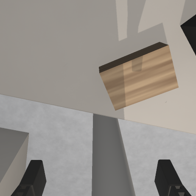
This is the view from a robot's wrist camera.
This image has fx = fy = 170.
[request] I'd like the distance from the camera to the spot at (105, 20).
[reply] It's about 143 millimetres away.
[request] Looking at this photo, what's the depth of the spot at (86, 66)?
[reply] 159 millimetres or so.
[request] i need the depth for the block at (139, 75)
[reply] That's 143 millimetres.
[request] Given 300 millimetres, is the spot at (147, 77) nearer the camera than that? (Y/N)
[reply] Y
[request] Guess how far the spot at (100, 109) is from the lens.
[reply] Around 179 millimetres.
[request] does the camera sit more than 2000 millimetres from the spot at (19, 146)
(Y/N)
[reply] N
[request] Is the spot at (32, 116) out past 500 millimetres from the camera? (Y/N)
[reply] Y
